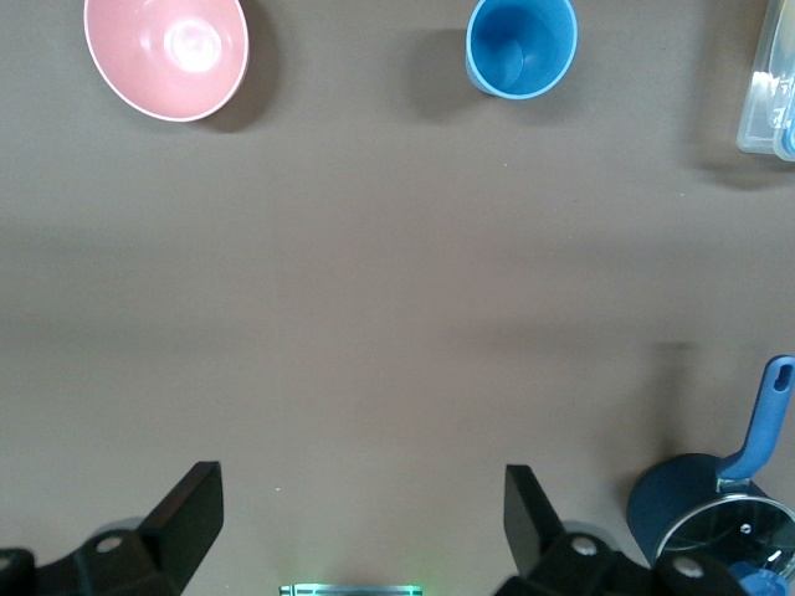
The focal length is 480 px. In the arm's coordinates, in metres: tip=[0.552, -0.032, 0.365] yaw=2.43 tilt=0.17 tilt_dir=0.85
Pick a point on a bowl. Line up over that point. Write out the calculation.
Bowl: at (172, 56)
Where the gripper would land: (387, 258)
Gap right in the picture ≈ -0.195 m
Gap up in the picture ≈ 0.197 m
Picture right, in the arm's axes = (cos(yaw), sin(yaw)) = (cos(2.43), sin(2.43)) = (-0.757, 0.653)
Picture up, in the arm's axes = (-sin(yaw), cos(yaw)) = (-0.653, -0.757)
Move = gap right × picture right + gap up × picture up = -0.195 × (-0.757, 0.653) + 0.197 × (-0.653, -0.757) = (0.019, -0.276) m
Target = tip + move = (0.552, -0.032) + (0.019, -0.276) = (0.571, -0.308) m
Length of the move = √(0.019² + (-0.276)²) = 0.277 m
Already lined up (within 0.02 m)? 0.277 ≥ 0.02, so no
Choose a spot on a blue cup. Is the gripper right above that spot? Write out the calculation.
Blue cup: at (519, 40)
Where the gripper would land: (387, 258)
Gap right in the picture ≈ 0.127 m
Gap up in the picture ≈ 0.206 m
Picture right, in the arm's axes = (cos(yaw), sin(yaw)) = (cos(2.43), sin(2.43)) = (-0.757, 0.653)
Picture up, in the arm's axes = (-sin(yaw), cos(yaw)) = (-0.653, -0.757)
Move = gap right × picture right + gap up × picture up = 0.127 × (-0.757, 0.653) + 0.206 × (-0.653, -0.757) = (-0.231, -0.073) m
Target = tip + move = (0.552, -0.032) + (-0.231, -0.073) = (0.321, -0.105) m
Length of the move = √((-0.231)² + (-0.073)²) = 0.242 m
Lined up (within 0.02 m)? 0.242 ≥ 0.02, so no
